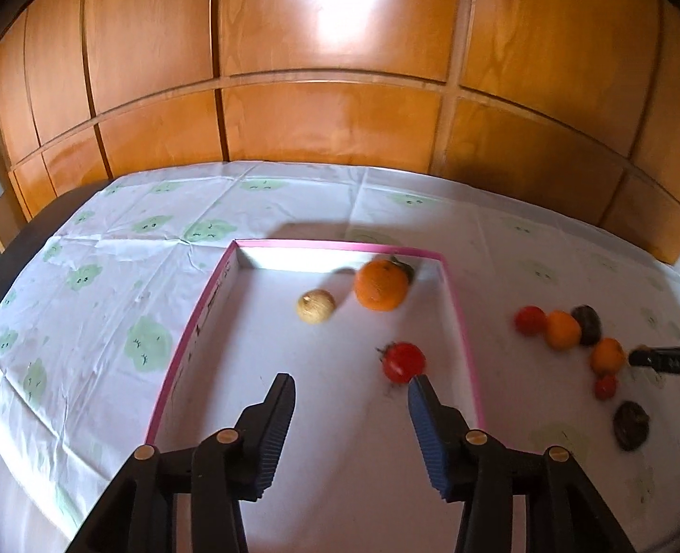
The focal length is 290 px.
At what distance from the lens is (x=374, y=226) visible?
323 millimetres

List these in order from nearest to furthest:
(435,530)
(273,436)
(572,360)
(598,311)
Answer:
(273,436)
(435,530)
(572,360)
(598,311)

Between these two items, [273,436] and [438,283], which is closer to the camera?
[273,436]

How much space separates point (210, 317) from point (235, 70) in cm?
42.8

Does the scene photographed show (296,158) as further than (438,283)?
Yes

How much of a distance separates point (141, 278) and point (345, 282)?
218 millimetres

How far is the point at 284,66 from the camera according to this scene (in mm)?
370

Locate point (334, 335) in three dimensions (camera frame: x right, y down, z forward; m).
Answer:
(-0.004, 0.043, 0.211)

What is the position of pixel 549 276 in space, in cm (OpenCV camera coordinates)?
(25.5, -0.6, 28.8)

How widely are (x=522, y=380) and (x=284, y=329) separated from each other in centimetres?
19.4

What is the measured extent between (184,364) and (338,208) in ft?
0.825

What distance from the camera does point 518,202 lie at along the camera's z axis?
0.419 metres

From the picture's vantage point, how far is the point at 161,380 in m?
0.179

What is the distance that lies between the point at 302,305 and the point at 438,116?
380 millimetres

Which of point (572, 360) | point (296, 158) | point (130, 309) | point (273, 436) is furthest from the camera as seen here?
point (296, 158)

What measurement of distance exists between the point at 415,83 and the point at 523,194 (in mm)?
271

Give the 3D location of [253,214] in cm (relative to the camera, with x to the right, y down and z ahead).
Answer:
(-10.4, -7.6, 33.5)

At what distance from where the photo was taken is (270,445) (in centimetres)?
7.3

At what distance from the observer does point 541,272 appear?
292mm

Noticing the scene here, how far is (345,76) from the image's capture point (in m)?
0.374

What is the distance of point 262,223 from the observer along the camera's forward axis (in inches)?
12.66

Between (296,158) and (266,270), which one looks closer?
(266,270)

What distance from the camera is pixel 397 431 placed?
15.9 cm
